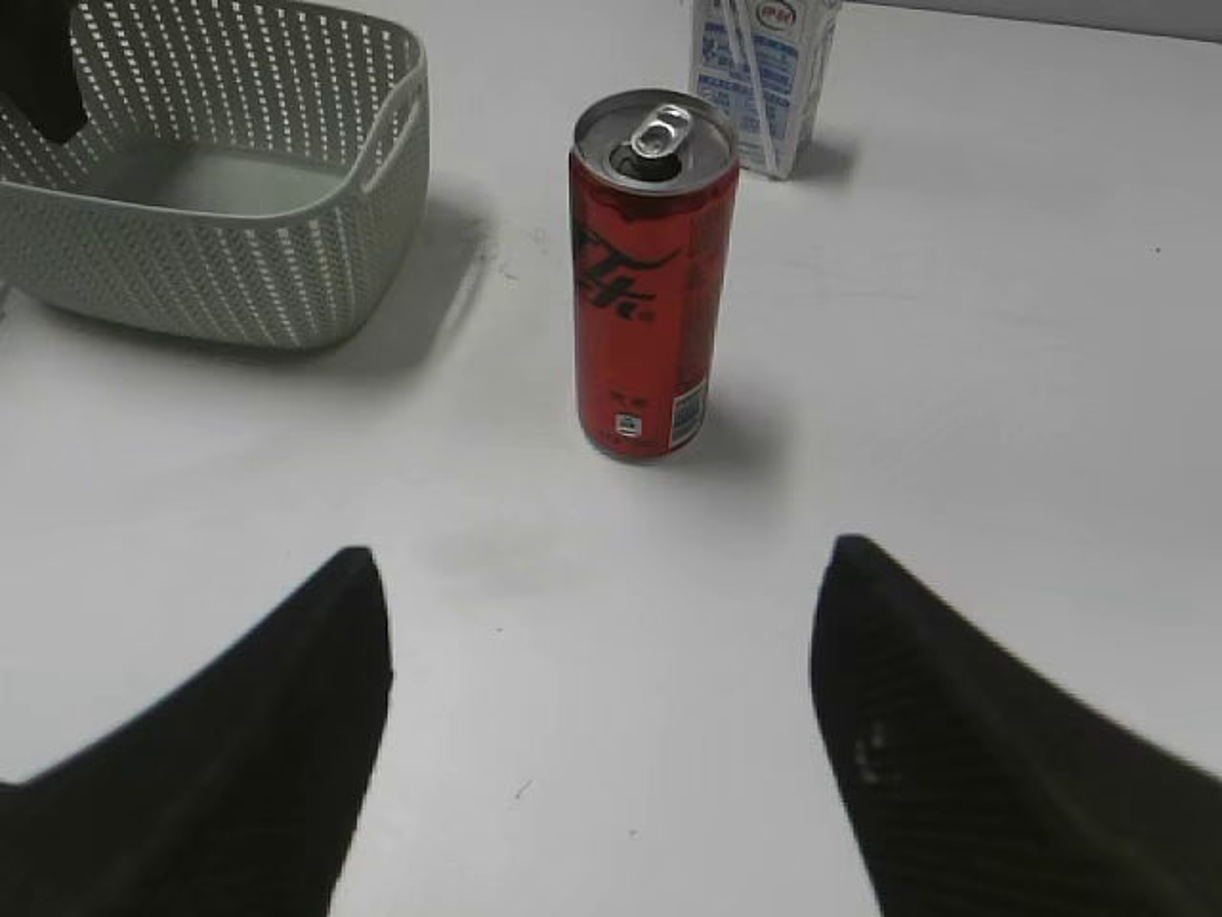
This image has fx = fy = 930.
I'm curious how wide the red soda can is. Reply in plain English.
The red soda can is roughly 5 cm across.
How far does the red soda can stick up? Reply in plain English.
As it sits, the red soda can is 15 cm tall.
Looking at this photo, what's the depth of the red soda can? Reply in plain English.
The distance from the camera to the red soda can is 29 cm.
